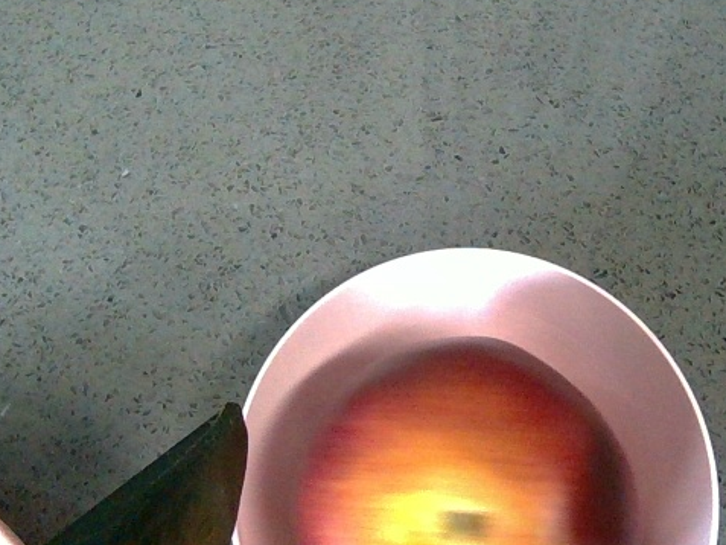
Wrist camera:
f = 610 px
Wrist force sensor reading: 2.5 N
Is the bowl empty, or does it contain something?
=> It contains something.
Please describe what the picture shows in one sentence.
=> The picture shows a round, red and yellow object inside a pink bowl on a speckled grey surface, with a dark object at the lower left.
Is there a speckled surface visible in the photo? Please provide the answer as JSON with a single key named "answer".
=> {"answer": "yes"}
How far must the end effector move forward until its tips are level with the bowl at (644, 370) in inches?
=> 2.0 in
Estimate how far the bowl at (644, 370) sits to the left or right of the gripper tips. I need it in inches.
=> right: 1.9 in
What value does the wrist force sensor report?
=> The wrist force sensor reports 2.5 N.
